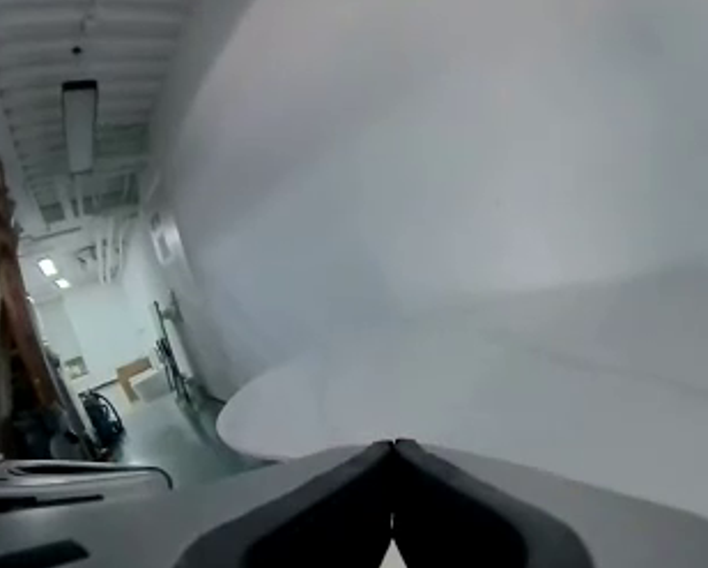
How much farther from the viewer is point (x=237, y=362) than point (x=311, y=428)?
1.90 m.

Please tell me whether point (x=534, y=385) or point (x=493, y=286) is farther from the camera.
Point (x=493, y=286).

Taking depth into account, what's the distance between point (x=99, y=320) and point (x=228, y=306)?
3.10 m.

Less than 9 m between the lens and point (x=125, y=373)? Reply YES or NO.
YES.

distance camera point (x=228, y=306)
2.16 m.

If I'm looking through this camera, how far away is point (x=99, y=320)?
4.02 m.

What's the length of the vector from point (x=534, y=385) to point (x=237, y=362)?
2.28 m.

